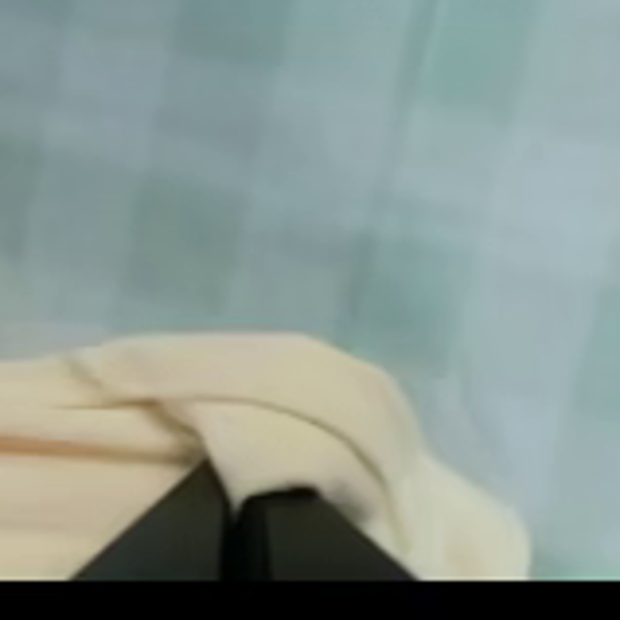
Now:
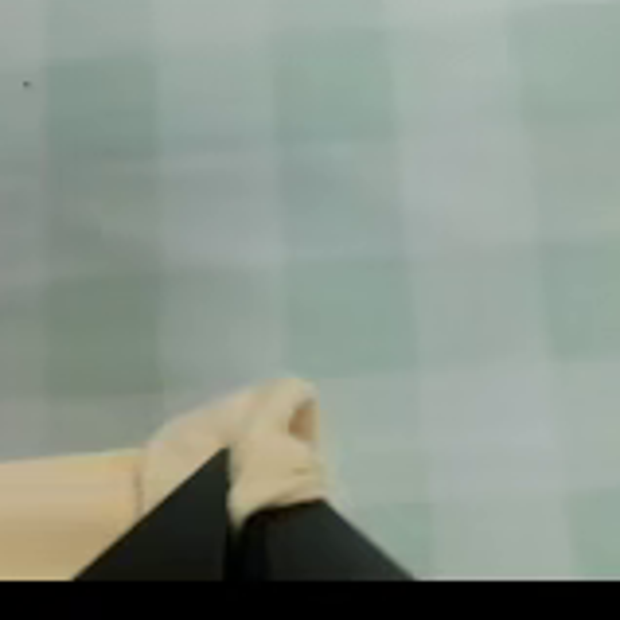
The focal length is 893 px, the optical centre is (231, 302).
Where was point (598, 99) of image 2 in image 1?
out of view
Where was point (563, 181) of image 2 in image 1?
out of view
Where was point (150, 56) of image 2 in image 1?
out of view
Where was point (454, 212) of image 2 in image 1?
out of view
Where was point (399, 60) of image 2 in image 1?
out of view
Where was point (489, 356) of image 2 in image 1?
out of view
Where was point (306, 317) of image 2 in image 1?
out of view
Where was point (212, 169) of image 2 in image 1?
out of view
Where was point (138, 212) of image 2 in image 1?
out of view
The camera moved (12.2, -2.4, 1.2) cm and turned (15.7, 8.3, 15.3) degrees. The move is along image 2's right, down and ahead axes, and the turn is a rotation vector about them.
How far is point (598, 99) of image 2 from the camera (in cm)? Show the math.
In image 1: out of view, so can't triangulate
Depth ≈ 29.4 cm
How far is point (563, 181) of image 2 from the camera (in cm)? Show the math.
In image 1: out of view, so can't triangulate
Depth ≈ 29.0 cm
